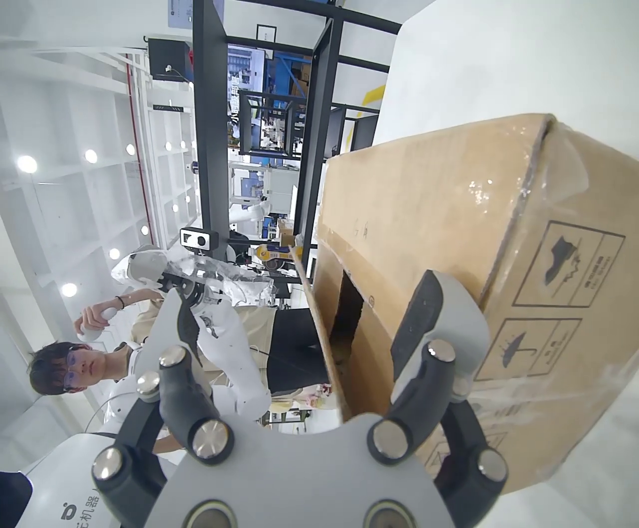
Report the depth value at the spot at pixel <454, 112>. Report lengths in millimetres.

~334 mm.

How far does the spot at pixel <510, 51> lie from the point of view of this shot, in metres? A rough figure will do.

~0.24 m.

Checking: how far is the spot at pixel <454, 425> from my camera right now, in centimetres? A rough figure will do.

~7 cm.

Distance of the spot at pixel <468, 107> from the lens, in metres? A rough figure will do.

~0.31 m.

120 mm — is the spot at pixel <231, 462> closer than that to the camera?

Yes.

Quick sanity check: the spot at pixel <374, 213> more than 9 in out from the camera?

No.

